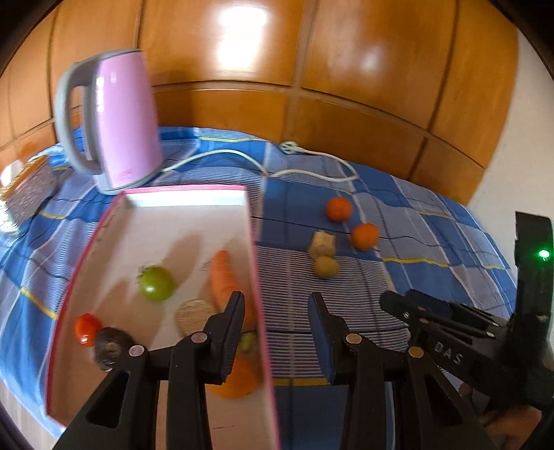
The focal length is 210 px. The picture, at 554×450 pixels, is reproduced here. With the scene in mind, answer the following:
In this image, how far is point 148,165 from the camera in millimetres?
296

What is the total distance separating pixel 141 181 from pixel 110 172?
0.059 meters

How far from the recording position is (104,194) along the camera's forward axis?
27.5 centimetres

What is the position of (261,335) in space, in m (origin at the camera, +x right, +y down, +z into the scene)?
(-0.010, 0.068, 0.143)

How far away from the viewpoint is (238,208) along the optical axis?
0.281 meters

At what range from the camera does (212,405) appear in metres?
0.119

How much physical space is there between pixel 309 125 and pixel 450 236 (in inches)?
16.36

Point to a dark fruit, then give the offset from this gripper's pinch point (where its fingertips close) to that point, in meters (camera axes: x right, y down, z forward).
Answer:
[109,346], offset (-0.127, 0.046, -0.019)

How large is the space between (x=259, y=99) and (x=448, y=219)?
1.792 feet

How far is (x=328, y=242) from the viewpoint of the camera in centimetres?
23.7

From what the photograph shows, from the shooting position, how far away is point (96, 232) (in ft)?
0.605

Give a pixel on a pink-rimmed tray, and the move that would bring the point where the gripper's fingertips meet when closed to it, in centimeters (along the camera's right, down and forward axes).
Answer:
(180,197), offset (-12.9, -9.4, 13.7)

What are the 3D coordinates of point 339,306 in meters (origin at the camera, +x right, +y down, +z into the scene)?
(0.067, 0.068, 0.207)

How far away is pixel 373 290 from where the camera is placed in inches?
8.86

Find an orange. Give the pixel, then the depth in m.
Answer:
[235, 381], 0.116 m

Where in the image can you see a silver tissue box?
(28, 194)

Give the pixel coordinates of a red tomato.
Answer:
(87, 329)

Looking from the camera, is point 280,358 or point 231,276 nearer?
point 280,358

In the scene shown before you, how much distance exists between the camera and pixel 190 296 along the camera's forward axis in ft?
0.603

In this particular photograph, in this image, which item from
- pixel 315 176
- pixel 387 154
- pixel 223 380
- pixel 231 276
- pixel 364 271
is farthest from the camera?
pixel 387 154

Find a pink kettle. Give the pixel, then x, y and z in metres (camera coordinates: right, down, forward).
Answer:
[118, 118], at (-0.228, -0.179, 0.207)

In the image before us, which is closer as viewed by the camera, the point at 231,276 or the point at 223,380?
the point at 223,380

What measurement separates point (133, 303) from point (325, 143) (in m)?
0.503
